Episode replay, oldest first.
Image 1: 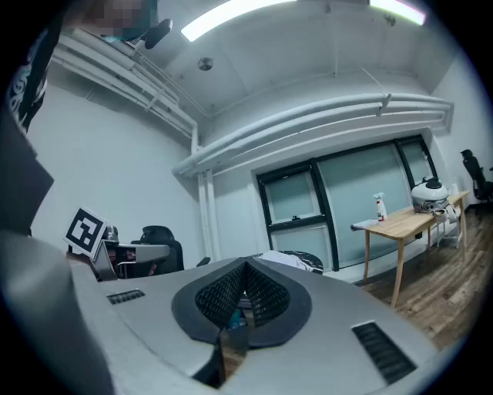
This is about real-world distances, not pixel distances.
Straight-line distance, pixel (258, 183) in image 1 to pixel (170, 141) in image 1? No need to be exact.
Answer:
That's roughly 1.7 m.
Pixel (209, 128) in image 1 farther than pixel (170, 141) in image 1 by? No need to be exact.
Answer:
Around 0.4 m deeper.
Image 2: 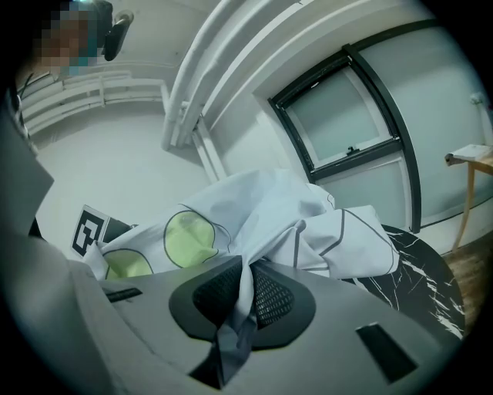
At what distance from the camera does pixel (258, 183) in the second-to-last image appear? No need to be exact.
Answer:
1.9 m or so.
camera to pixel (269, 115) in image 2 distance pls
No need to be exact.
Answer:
0.9 m.
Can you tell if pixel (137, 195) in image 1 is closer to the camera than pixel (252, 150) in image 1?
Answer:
yep
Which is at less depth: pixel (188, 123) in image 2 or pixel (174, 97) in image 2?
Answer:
Pixel (174, 97) in image 2 sits closer.
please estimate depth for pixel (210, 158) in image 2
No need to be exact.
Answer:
Depth: 1.1 m.
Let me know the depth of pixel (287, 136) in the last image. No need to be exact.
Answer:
About 1.0 m from the camera.
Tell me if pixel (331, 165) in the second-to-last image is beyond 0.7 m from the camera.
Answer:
yep
